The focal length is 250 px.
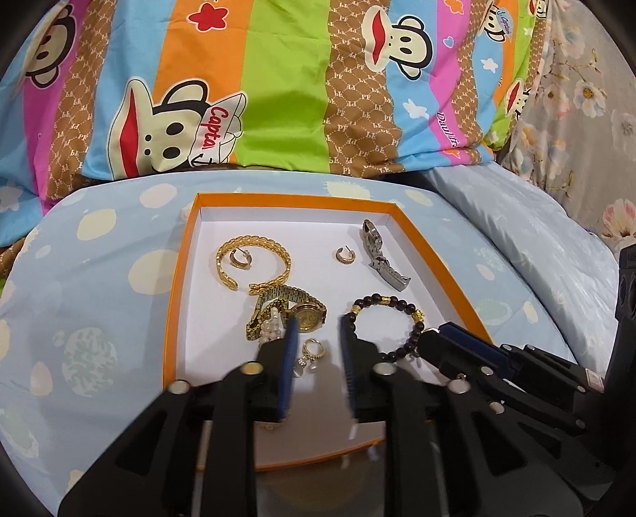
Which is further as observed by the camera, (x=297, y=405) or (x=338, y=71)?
(x=338, y=71)

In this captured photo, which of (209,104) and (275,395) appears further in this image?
(209,104)

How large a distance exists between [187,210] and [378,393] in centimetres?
23.2

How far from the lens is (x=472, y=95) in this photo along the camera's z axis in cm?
48.5

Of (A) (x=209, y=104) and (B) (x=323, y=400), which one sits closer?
(B) (x=323, y=400)

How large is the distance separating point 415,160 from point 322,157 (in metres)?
0.18

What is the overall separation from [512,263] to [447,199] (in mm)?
171

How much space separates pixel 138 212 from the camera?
20.1cm

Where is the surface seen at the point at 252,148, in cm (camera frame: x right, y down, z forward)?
(-9.8, -16.3, 33.1)

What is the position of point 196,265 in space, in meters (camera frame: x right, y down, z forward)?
(-0.094, 0.006, 0.173)

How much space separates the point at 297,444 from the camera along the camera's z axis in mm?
103

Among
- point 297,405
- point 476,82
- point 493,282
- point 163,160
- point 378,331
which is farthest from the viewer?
point 476,82

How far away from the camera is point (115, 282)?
0.461ft

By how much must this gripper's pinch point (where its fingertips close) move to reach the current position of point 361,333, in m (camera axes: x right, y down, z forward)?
(0.031, 0.018, 0.034)

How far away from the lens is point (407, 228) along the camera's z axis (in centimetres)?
23.9

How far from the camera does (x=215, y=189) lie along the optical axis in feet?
0.84

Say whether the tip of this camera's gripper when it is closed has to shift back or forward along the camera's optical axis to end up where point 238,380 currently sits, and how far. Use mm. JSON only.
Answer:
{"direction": "back", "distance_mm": 61}

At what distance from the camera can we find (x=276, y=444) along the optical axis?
0.10m

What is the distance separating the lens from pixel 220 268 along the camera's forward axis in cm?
16.8

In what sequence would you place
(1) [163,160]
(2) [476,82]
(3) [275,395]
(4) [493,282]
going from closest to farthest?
(3) [275,395]
(4) [493,282]
(1) [163,160]
(2) [476,82]

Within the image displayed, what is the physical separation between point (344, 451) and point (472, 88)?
835 millimetres

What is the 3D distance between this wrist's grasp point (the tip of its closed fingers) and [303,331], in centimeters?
2.9

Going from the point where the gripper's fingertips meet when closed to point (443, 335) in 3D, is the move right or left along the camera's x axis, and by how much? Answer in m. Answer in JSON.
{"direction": "right", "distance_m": 0.072}

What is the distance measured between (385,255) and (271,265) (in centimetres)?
11.1

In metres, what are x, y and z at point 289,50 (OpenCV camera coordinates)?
(-0.047, -0.340, 0.291)

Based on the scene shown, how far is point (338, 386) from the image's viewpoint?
134 mm

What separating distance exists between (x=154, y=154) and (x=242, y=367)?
0.33 metres
